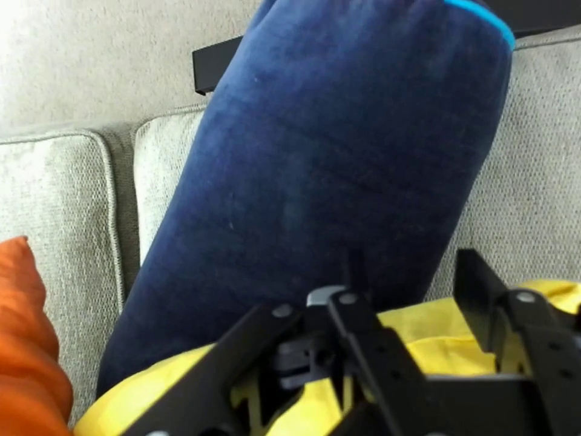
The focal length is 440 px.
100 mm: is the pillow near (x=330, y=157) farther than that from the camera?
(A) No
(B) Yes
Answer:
B
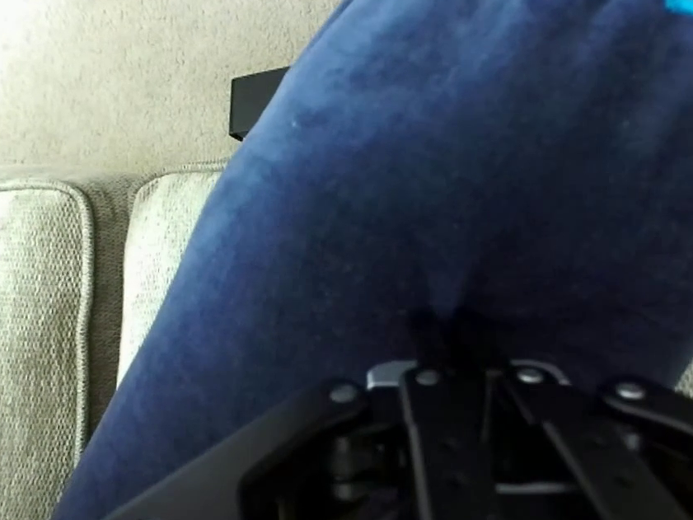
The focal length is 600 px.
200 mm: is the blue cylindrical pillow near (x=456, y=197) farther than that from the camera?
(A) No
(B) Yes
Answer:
A
